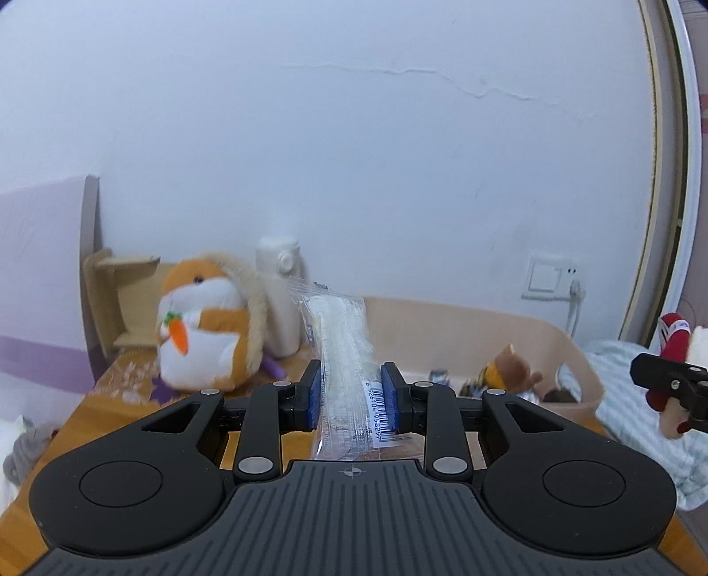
measured depth of point column 205, row 248: 19.5 inches.
viewer distance to point column 532, row 48: 16.3 inches.
point column 290, row 254 observed depth: 17.5 inches.
distance between point column 192, row 223 and point column 205, row 248: 1.9 inches.
measured distance point column 428, row 247 to point column 540, row 126: 12.4 inches.
camera depth of point column 428, row 247: 21.0 inches.
